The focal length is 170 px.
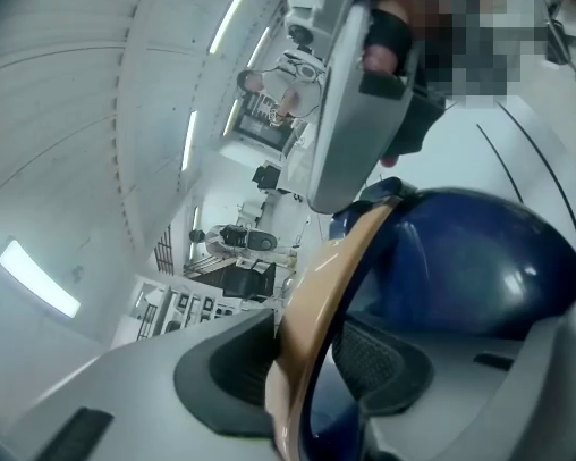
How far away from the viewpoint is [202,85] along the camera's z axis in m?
2.708

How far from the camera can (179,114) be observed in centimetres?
257.3

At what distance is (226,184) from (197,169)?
993mm

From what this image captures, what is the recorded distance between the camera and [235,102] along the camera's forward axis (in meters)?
4.434

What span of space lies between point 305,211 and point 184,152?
2.571 meters

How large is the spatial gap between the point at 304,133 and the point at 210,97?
11.339 ft

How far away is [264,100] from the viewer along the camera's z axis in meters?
5.076

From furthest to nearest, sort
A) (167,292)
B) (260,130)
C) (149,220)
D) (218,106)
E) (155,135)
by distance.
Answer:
(260,130) > (218,106) > (149,220) > (167,292) > (155,135)

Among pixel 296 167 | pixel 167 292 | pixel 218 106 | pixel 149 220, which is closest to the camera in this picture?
pixel 296 167

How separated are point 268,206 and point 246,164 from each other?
1551 mm

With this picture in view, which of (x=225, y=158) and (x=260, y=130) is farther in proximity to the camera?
(x=260, y=130)

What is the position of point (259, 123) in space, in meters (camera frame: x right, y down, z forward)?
(-1.085, -3.826, 5.514)

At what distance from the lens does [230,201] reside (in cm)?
570.0

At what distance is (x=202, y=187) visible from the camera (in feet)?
17.474

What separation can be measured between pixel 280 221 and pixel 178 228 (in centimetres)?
371.7

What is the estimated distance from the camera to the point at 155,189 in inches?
117.49

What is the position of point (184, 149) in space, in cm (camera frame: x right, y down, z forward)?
(-197.3, -151.0, 280.9)

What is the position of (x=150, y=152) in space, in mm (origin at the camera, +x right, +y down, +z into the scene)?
(-2301, -1265, 2292)

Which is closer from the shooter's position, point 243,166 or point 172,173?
point 172,173

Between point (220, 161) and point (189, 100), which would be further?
point (220, 161)

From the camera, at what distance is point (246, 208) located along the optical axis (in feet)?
19.233

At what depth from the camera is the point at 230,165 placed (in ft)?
15.958

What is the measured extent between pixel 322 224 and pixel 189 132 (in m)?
2.811
